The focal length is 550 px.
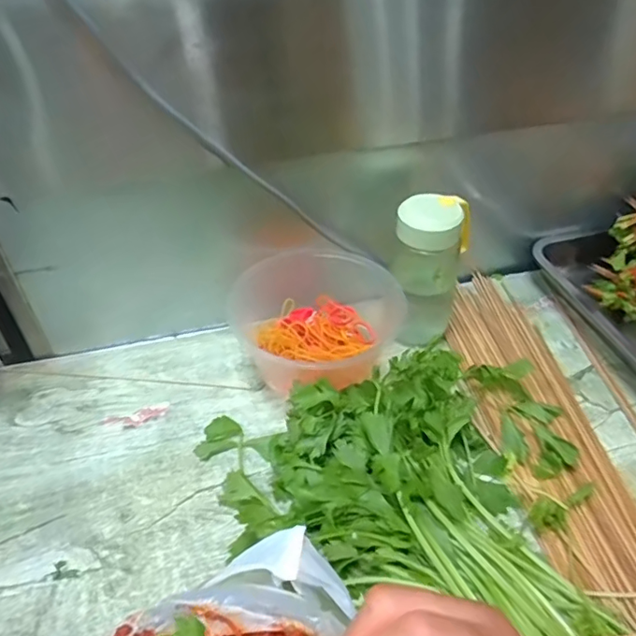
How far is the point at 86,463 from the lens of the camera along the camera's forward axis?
498mm

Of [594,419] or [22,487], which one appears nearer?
[22,487]

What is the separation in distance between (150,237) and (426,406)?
360mm

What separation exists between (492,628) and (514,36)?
859mm

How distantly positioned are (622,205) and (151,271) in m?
0.584

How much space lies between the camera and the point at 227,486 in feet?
1.565

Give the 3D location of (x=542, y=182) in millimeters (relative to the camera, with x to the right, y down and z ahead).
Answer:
(295, -177, 716)

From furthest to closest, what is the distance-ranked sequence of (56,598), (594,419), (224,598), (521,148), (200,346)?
(521,148)
(200,346)
(594,419)
(56,598)
(224,598)

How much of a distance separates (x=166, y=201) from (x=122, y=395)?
0.214 m

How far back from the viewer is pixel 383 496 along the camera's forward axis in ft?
1.425

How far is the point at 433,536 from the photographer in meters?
0.409

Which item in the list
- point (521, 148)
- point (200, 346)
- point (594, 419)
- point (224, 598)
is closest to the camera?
point (224, 598)

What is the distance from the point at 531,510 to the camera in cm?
45.2

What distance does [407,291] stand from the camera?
59.9cm

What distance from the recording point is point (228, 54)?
877 mm

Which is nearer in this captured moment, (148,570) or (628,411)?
(148,570)

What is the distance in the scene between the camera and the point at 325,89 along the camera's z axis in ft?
2.961

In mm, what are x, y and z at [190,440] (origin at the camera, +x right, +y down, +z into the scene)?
(-121, 116, 517)

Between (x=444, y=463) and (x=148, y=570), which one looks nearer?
(x=148, y=570)

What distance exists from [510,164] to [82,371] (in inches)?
22.52

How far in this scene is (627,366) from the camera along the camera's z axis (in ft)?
1.906

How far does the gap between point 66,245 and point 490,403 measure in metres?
0.480

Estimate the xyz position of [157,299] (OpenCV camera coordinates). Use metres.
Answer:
(-0.185, -0.021, 0.630)
